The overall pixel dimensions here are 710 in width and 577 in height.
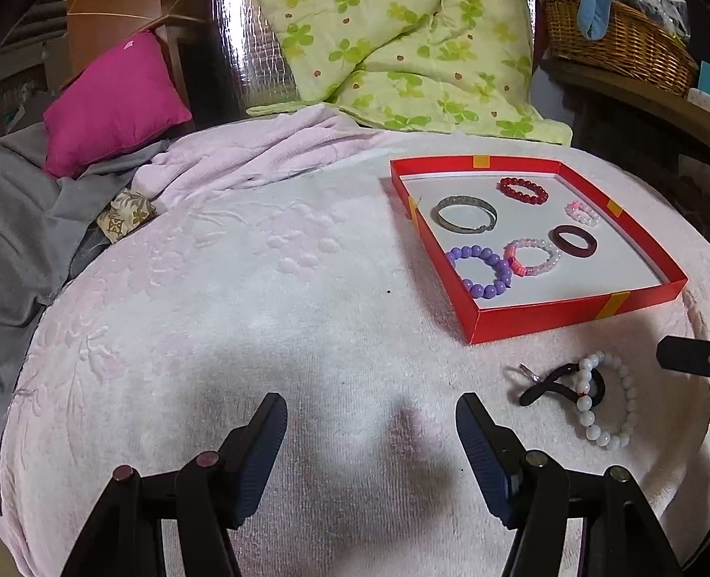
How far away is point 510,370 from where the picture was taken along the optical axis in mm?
171

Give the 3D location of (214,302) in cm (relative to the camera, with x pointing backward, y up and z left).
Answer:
(-24.4, -1.0, 11.9)

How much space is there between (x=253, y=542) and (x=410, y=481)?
0.089 m

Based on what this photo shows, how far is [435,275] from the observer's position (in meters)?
0.247

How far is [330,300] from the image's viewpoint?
0.762 feet

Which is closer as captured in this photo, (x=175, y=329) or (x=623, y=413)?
(x=623, y=413)

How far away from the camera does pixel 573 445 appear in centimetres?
12.8

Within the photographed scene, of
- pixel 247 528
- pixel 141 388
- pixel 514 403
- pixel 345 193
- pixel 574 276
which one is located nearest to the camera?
pixel 247 528

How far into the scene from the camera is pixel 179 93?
2.030 ft

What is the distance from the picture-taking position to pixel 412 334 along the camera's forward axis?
202mm

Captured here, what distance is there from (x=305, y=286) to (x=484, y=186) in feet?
0.834

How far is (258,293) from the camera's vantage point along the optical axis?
0.245 meters

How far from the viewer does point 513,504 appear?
0.188ft

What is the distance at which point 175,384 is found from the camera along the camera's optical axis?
0.186 meters

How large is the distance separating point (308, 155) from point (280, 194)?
14.8 centimetres

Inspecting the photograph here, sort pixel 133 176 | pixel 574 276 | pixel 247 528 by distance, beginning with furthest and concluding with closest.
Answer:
pixel 133 176 > pixel 574 276 > pixel 247 528

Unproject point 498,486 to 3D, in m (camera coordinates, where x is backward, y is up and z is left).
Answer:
(-0.065, -0.053, -0.039)

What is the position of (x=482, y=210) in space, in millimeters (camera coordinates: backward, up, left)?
(-300, 85, -134)

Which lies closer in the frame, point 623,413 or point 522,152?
point 623,413

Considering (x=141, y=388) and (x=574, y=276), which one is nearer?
(x=141, y=388)

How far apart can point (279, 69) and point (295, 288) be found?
0.884 metres

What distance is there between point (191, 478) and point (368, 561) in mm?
101

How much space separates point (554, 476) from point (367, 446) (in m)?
0.107
